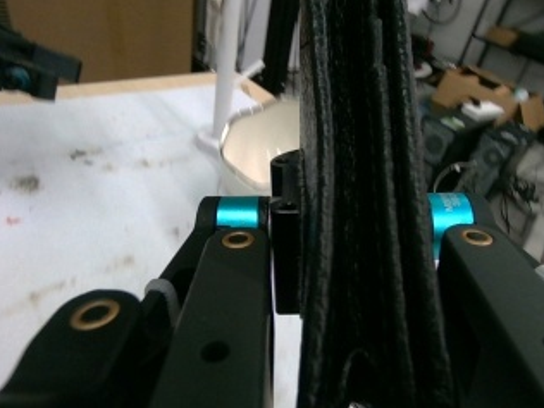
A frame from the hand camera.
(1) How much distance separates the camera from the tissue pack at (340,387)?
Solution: not in the image
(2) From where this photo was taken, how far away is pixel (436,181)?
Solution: 1.527 m
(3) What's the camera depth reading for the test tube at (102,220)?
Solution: no test tube in view
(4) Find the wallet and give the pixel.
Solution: (364,169)
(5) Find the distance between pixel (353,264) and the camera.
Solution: 0.067 m
